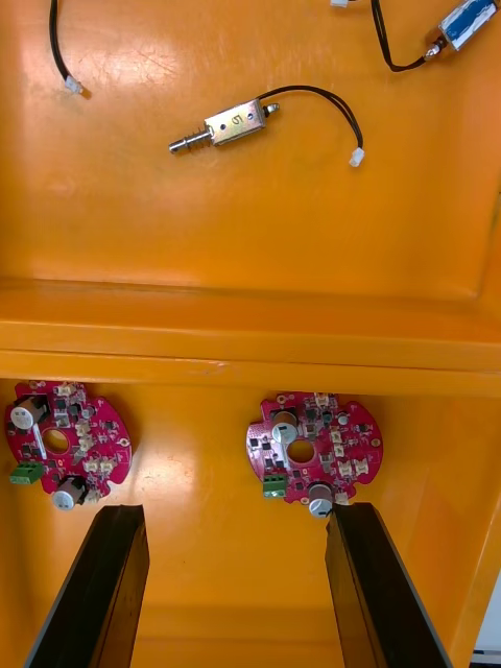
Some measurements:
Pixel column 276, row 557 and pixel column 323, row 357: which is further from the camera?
pixel column 276, row 557

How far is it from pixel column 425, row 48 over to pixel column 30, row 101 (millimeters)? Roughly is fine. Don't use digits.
two hundred twelve millimetres

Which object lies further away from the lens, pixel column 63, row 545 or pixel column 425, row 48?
pixel column 63, row 545

